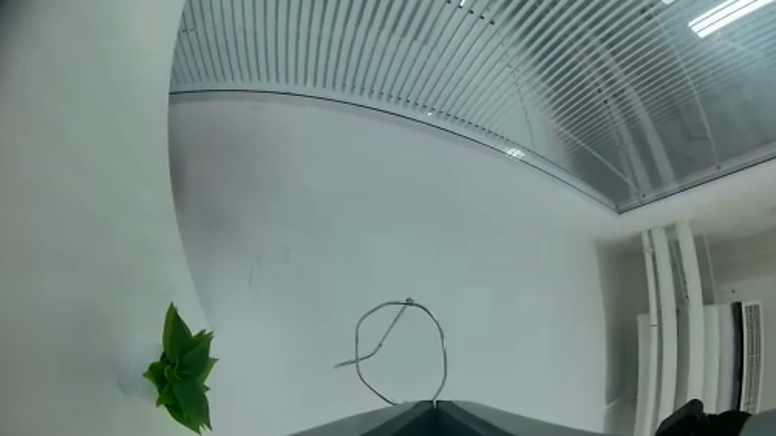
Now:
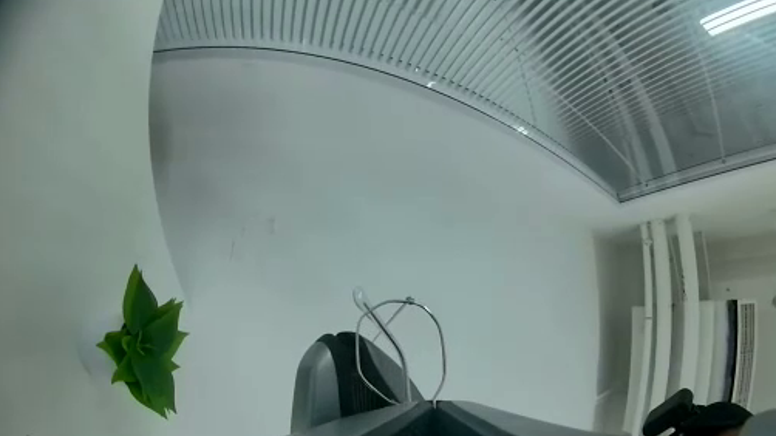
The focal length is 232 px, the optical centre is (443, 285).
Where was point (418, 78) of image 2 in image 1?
[416, 113]
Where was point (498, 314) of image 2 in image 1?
[503, 330]
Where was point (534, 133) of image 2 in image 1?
[529, 156]
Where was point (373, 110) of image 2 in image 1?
[375, 145]
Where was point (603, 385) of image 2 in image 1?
[612, 394]
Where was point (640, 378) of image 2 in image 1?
[648, 385]
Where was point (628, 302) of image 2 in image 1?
[633, 310]
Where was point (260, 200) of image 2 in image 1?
[274, 231]
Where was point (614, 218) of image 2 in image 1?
[615, 228]
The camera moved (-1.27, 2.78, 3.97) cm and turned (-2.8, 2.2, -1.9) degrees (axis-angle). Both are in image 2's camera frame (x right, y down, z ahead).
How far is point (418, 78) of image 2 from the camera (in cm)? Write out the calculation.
Match in image 1: (416, 113)
Lens distortion: too large to triangulate
Depth ≈ 41.2 cm
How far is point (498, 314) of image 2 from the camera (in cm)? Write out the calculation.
Match in image 1: (503, 330)
Lens distortion: small
Without the rotation = (503, 330) rotated by (2.8, -2.2, 1.9) degrees = (492, 320)
Parallax in x = 492 − 498 = -6 px, too small to triangulate
Depth ≈ 81.3 cm
